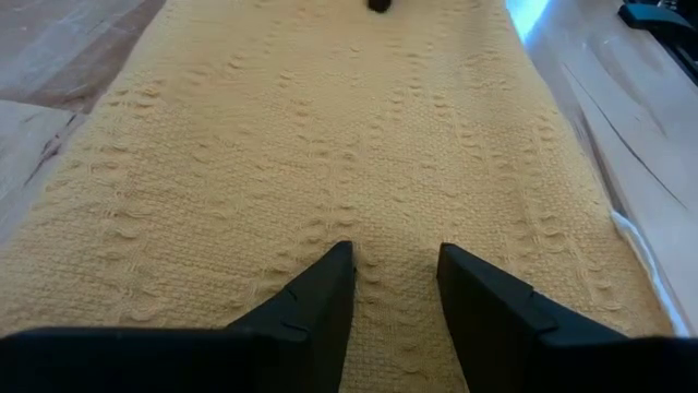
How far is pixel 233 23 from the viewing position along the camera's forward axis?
6.59 inches

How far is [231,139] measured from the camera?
0.134 meters

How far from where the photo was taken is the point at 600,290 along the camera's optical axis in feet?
0.369

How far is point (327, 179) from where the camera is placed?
0.427ft

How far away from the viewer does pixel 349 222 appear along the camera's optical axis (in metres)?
0.121

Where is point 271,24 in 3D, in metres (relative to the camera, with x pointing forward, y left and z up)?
(0.175, 0.040, 0.087)

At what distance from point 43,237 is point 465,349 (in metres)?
0.118

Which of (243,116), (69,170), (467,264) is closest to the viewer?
(467,264)

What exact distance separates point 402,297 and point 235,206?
2.44 inches

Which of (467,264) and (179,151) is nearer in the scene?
(467,264)

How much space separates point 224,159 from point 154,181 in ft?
0.079

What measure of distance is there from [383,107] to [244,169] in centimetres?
6.7

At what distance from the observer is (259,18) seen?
0.573 ft

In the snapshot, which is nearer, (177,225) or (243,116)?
(177,225)

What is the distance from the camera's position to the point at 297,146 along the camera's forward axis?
0.138 meters

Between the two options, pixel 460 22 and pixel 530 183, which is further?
pixel 460 22

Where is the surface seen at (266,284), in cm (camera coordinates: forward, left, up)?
(10.6, 2.6, -2.5)

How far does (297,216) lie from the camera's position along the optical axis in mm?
120

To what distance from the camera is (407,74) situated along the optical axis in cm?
17.1

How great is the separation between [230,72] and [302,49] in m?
0.038

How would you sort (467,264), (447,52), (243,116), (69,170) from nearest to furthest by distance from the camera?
(467,264), (69,170), (243,116), (447,52)

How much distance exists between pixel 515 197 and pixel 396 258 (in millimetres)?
56

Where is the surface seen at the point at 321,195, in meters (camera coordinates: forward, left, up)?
(0.126, 0.011, 0.001)
